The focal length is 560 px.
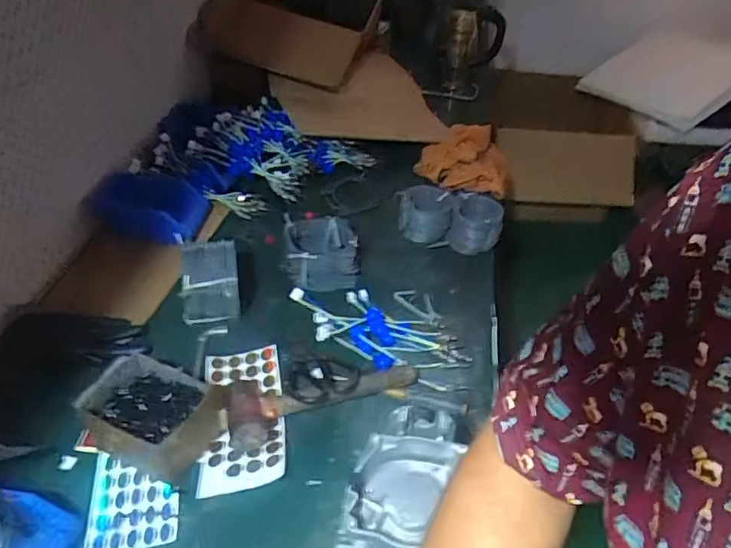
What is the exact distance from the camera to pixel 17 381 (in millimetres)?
811

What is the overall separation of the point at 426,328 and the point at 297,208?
42.3 centimetres

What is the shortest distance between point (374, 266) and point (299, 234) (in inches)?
5.87

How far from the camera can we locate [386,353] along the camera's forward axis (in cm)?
90.6

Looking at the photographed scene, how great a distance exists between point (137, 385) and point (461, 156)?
0.884 m

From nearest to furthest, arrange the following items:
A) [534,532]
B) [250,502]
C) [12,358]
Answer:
1. [534,532]
2. [250,502]
3. [12,358]

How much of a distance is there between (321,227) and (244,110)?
45.9 centimetres

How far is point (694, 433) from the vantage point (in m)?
0.223

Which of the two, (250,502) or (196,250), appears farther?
(196,250)

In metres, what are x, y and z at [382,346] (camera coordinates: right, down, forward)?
(0.029, 0.117, 0.909)

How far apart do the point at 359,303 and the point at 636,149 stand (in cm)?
184.3

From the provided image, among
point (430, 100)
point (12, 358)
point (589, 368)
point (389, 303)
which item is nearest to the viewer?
point (589, 368)

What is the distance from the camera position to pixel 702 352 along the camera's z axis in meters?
0.219

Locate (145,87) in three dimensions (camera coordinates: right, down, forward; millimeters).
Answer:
(-461, -393, 1222)

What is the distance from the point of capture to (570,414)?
12.55 inches

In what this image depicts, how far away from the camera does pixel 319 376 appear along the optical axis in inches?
33.95

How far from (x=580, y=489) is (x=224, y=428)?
54.0 centimetres

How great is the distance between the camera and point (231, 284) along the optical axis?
866 millimetres

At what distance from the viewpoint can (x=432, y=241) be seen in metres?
1.138

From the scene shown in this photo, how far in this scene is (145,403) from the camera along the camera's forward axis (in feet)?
2.432

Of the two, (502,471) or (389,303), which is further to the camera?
(389,303)

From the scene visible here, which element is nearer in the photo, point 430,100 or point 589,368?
point 589,368

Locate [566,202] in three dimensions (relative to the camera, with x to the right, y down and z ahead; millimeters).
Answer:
(863, -308, 2359)
